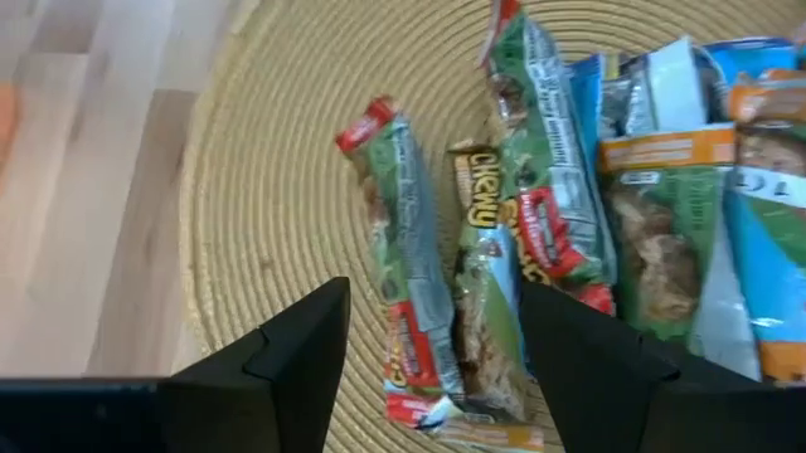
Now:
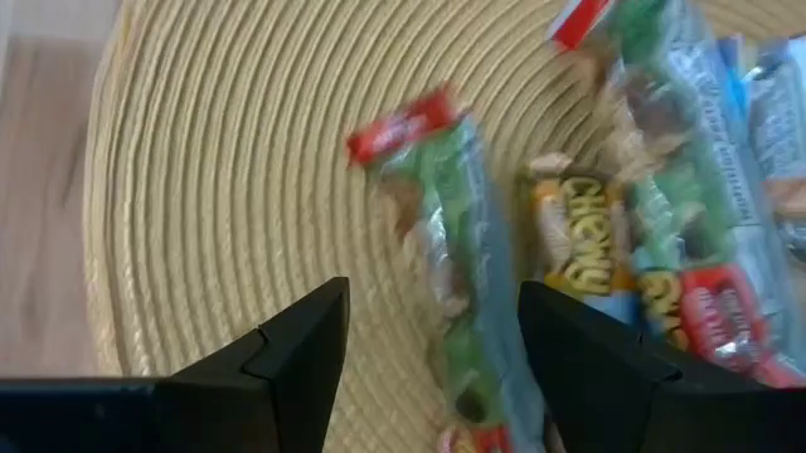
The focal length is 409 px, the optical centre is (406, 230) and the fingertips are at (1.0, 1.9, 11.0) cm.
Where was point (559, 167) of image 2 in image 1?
[466, 146]
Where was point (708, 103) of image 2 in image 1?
[545, 94]
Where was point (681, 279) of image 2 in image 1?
[518, 201]
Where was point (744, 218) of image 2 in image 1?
[561, 162]
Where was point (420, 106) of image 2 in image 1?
[375, 109]
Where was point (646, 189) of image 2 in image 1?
[505, 150]
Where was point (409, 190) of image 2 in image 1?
[365, 162]
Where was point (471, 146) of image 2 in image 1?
[400, 133]
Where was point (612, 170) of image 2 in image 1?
[495, 143]
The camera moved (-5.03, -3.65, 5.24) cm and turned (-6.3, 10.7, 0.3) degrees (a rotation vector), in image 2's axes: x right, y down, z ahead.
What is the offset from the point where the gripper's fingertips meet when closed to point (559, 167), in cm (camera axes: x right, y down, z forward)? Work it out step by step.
In image 1: (466, 146)
Lens distortion: small
Without the rotation = (466, 146) rotated by (6.3, -10.7, -0.3) degrees = (389, 99)
Disparity in x = 389 - 559 = -170 px
Pixels from centre = 389 - 406 = -17 px
Depth = (focal length * move right - pixels from centre * move ahead) / disparity = (409 * (-5.03) - (-17) * 5.24) / (-170) = (-2057.27 - (-89.08)) / (-170) = -1968.19 / (-170) = 11.6 cm
Right of the camera = (x - centre x) * depth / focal length = (559 - 406) * 11.6 / 409 = 4.3 cm
Down from the camera = (y - centre y) * depth / focal length = (167 - 230) * 11.6 / 409 = -1.8 cm
From the fingertips = (right, down, depth) - fingertips = (4.3, -1.8, 11.6) - (1.0, 1.9, 11.0) = (3.3, -3.7, 0.6) cm
Would closing now pinch that exact spot? no
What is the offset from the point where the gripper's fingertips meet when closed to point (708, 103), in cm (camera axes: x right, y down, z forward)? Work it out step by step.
In image 1: (545, 94)
Lens distortion: small
Without the rotation = (545, 94) rotated by (6.3, -10.7, -0.3) degrees = (467, 49)
Disparity in x = 467 - 708 = -241 px
Pixels from centre = 467 - 406 = 61 px
Depth = (focal length * move right - pixels from centre * move ahead) / disparity = (409 * (-5.03) - 61 * 5.24) / (-241) = (-2057.27 - 319.64) / (-241) = -2376.91 / (-241) = 9.9 cm
Right of the camera = (x - centre x) * depth / focal length = (708 - 406) * 9.9 / 409 = 7.3 cm
Down from the camera = (y - centre y) * depth / focal length = (103 - 230) * 9.9 / 409 = -3.1 cm
From the fingertips = (right, down, depth) - fingertips = (7.3, -3.1, 9.9) - (1.0, 1.9, 11.0) = (6.3, -5.0, -1.1) cm
Would closing now pinch that exact spot? no
